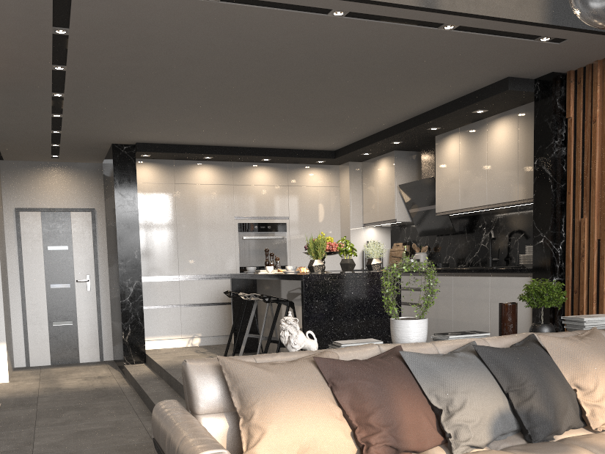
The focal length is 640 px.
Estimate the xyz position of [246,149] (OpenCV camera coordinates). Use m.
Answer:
(-0.68, -0.90, 7.90)

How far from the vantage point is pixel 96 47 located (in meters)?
4.33

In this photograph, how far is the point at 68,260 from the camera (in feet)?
27.8

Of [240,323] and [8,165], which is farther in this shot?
[8,165]

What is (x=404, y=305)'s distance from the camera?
720 cm

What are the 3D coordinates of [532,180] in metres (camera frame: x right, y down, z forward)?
(1.96, -0.39, 5.63)

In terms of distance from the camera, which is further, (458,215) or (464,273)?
(458,215)

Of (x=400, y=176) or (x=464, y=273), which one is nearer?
(x=464, y=273)

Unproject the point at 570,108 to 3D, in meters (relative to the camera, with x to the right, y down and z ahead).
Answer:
(2.05, -0.88, 5.13)

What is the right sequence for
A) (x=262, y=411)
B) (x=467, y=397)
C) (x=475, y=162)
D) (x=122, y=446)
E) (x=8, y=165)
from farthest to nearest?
(x=8, y=165)
(x=475, y=162)
(x=122, y=446)
(x=467, y=397)
(x=262, y=411)

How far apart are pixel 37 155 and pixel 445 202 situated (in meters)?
4.94

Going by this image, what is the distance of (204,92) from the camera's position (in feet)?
17.9

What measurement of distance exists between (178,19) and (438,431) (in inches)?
107

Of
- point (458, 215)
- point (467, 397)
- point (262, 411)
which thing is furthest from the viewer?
point (458, 215)

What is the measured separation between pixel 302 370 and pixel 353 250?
2815 millimetres

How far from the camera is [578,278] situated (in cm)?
498

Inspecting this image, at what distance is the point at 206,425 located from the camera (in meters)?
2.72

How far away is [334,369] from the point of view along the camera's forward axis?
278 cm

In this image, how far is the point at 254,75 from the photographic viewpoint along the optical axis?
16.6 ft

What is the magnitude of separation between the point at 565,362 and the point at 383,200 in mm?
4958

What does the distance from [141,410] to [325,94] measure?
313 centimetres

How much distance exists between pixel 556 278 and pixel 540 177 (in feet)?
2.68

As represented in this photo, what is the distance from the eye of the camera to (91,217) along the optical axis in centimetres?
863
